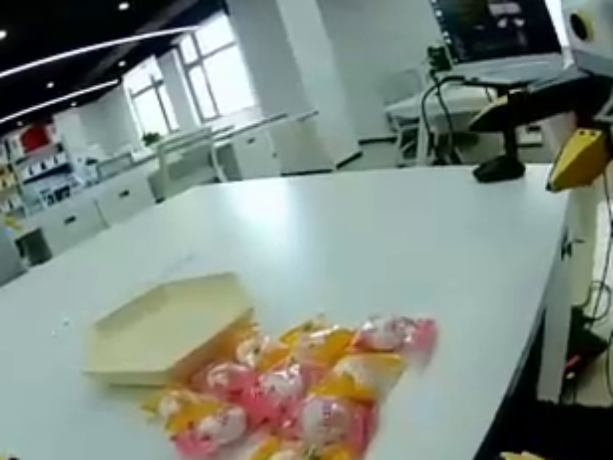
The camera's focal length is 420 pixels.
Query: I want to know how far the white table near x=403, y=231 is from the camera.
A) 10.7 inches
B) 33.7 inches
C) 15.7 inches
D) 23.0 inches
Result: D
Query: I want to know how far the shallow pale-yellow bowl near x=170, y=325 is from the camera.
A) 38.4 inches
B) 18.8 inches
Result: B
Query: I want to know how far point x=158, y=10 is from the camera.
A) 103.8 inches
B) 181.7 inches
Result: B
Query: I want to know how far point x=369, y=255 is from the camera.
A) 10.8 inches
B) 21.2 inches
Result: B
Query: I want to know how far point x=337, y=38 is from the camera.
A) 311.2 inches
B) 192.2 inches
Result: B
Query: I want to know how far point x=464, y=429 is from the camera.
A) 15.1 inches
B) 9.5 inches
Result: B
